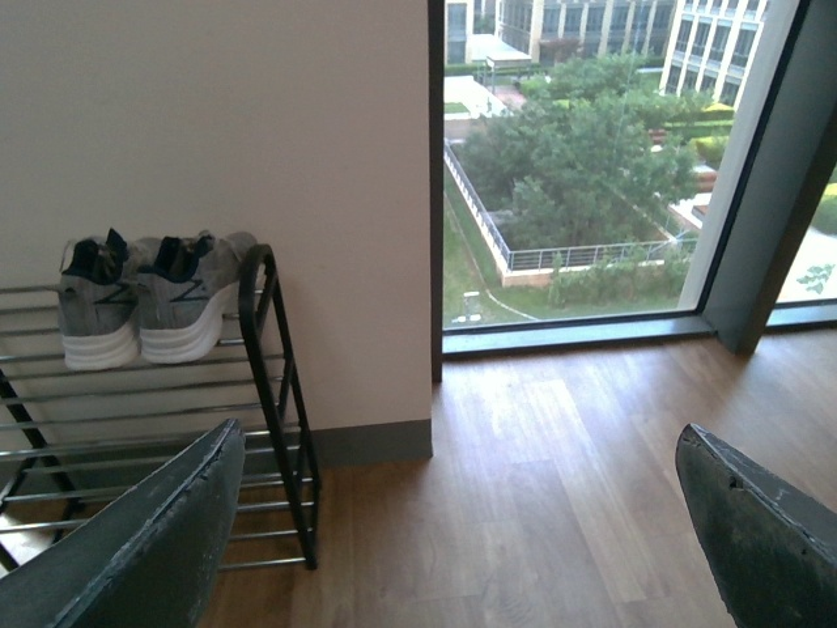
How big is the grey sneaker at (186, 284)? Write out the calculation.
True span ≈ 15.8 cm
Edge pixels: (159, 363), (205, 232)
Span in the image = √((205 - 159)² + (363 - 232)²) = 139 px
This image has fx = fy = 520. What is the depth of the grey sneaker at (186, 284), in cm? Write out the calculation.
Distance = focal length × true span / span in the image = 520 × 15.8 / 139 = 59.1 cm
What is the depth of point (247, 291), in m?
0.555
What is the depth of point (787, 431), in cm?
115.4
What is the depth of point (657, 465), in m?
1.068
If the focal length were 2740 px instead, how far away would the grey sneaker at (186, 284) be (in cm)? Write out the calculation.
Distance = focal length × true span / span in the image = 2740 × 15.8 / 139 = 311.5 cm
